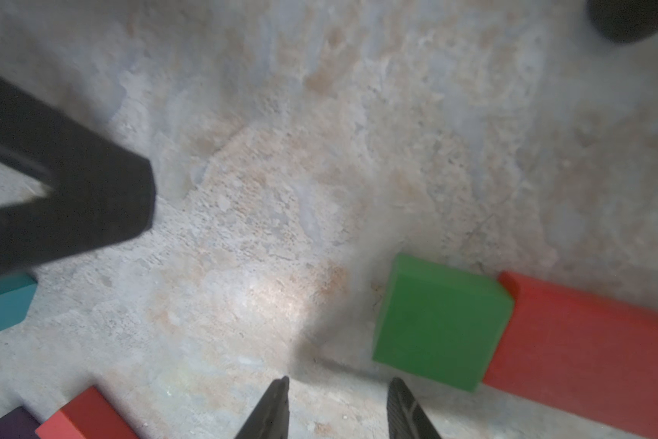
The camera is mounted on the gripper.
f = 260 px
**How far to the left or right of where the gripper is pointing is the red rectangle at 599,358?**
Approximately 6.8 cm right.

